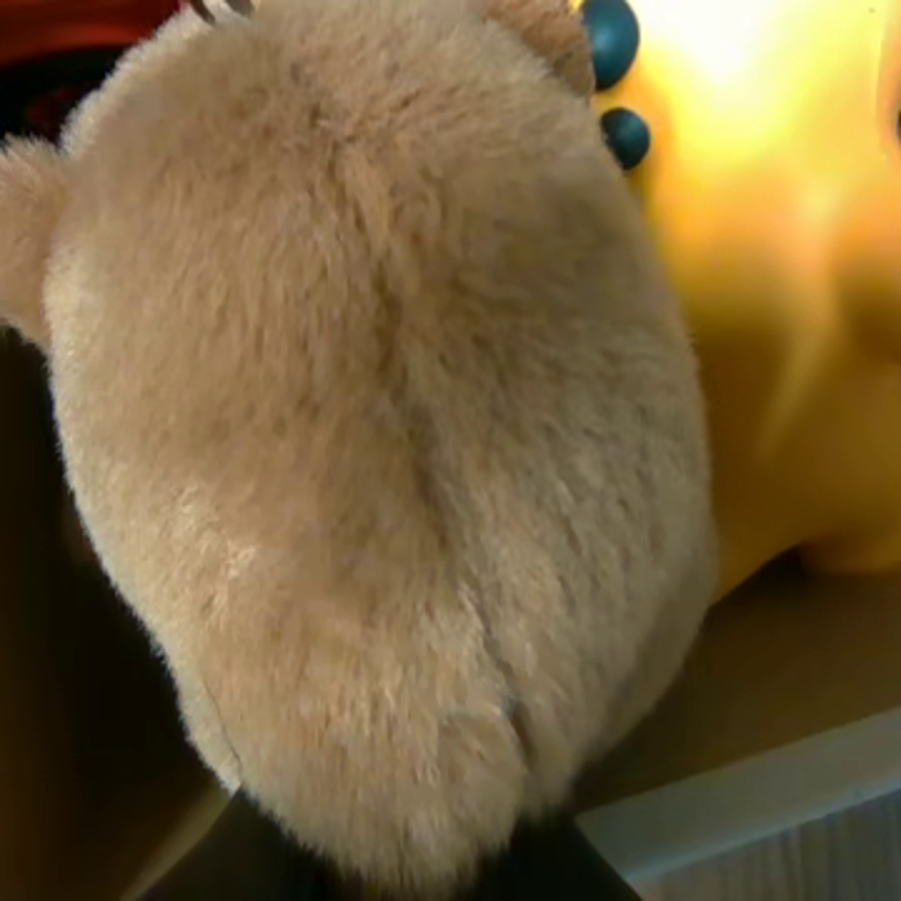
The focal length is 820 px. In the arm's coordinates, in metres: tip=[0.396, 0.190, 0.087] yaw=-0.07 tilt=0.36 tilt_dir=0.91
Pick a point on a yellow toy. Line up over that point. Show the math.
Yellow toy: at (802, 301)
Where the gripper would land: (307, 540)
Error right in the image ~ 0.069 m
Error up in the image ~ 0.054 m
Image right, in the arm's axes = (cos(yaw), sin(yaw)) = (cos(-0.07), sin(-0.07)) = (0.998, -0.070)
Image up, in the arm's axes = (-sin(yaw), cos(yaw)) = (0.070, 0.998)
Move = error right * image right + error up * image up = 0.069 * (0.998, -0.070) + 0.054 * (0.070, 0.998) = (0.073, 0.049) m
New position = tip + move = (0.396, 0.190) + (0.073, 0.049) = (0.469, 0.239) m
Distance to move = sqrt(0.073**2 + 0.049**2) = 0.088 m
Lined up already (within 0.02 m)? 0.088 >= 0.02, so no
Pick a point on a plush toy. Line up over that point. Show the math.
Plush toy: at (379, 426)
Where the gripper would land: (307, 540)
Error right in the image ~ -0.006 m (as if seen from straight overhead; perspective puts the point's pixel right of the landing spot)
Error up in the image ~ 0.040 m
Image right, in the arm's axes = (cos(yaw), sin(yaw)) = (cos(-0.07), sin(-0.07)) = (0.998, -0.070)
Image up, in the arm's axes = (-sin(yaw), cos(yaw)) = (0.070, 0.998)
Move = error right * image right + error up * image up = -0.006 * (0.998, -0.070) + 0.040 * (0.070, 0.998) = (-0.003, 0.040) m
New position = tip + move = (0.396, 0.190) + (-0.003, 0.040) = (0.393, 0.230) m
Distance to move = sqrt((-0.003)**2 + 0.040**2) = 0.040 m
Lined up already (within 0.02 m)? 0.040 >= 0.02, so no
